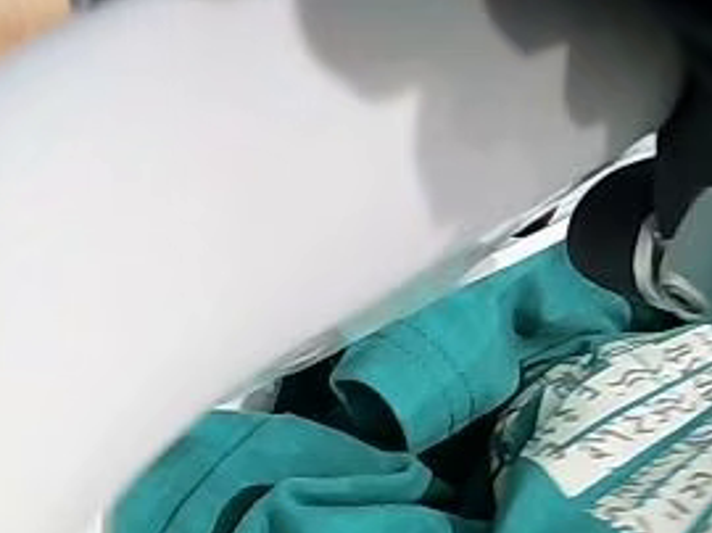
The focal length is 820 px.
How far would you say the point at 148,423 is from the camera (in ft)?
0.23

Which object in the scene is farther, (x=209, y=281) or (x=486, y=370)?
(x=486, y=370)

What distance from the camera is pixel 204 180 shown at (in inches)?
2.63

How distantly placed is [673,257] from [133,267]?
0.224 ft

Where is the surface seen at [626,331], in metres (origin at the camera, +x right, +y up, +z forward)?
(0.068, -0.016, 0.200)

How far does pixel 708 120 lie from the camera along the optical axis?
0.08m

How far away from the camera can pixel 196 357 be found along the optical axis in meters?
0.07

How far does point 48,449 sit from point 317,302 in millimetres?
26

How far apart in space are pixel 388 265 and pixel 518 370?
5.05 inches

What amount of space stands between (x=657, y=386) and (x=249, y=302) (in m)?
0.14

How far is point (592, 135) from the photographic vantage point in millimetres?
78

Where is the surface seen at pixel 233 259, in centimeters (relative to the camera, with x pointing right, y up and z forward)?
(-1.0, 0.1, 7.0)

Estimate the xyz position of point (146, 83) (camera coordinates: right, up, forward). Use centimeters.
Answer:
(-1.6, 1.4, 6.3)

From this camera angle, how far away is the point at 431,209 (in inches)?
2.95

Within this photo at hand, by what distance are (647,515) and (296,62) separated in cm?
13.1

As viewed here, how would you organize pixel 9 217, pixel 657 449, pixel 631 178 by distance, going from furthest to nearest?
pixel 657 449 → pixel 631 178 → pixel 9 217

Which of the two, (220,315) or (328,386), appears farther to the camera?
(328,386)

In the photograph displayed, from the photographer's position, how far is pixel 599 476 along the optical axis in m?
0.17

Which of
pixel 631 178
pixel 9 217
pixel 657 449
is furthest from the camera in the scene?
pixel 657 449

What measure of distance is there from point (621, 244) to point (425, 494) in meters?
0.09

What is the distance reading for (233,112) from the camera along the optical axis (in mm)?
67

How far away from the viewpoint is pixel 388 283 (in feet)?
0.26
